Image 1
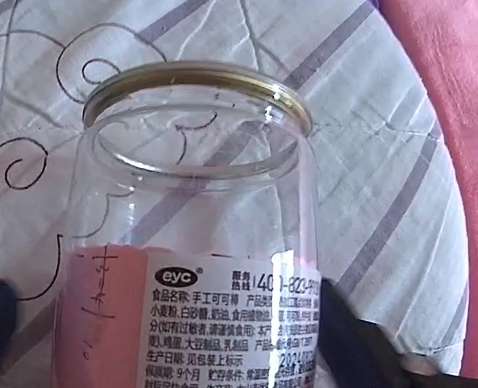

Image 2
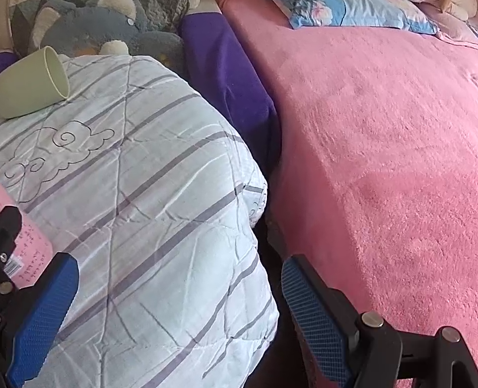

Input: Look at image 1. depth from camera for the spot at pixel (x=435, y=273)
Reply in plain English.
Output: The camera is separated from the spot at pixel (x=435, y=273) by 0.159 m.
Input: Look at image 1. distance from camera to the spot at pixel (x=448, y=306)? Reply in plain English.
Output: The z-distance from the camera to the spot at pixel (x=448, y=306) is 0.158 m.
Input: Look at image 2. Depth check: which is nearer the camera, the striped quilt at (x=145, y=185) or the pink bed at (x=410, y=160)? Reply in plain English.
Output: Comparing how far the striped quilt at (x=145, y=185) and the pink bed at (x=410, y=160) are from the camera, the nearer is the striped quilt.
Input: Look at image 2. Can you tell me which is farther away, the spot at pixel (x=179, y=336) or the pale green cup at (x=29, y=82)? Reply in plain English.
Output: Of the spot at pixel (x=179, y=336) and the pale green cup at (x=29, y=82), the camera is farther from the pale green cup at (x=29, y=82).
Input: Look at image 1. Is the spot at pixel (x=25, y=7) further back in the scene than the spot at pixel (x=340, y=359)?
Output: Yes
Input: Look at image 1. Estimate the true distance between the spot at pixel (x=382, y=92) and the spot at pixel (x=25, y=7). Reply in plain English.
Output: A straight line from the spot at pixel (x=382, y=92) to the spot at pixel (x=25, y=7) would be 0.175 m long.
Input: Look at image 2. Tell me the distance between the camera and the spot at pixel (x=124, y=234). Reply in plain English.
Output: Seen from the camera, the spot at pixel (x=124, y=234) lies at a depth of 0.233 m.
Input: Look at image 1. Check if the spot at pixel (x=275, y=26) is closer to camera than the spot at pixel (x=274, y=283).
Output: No
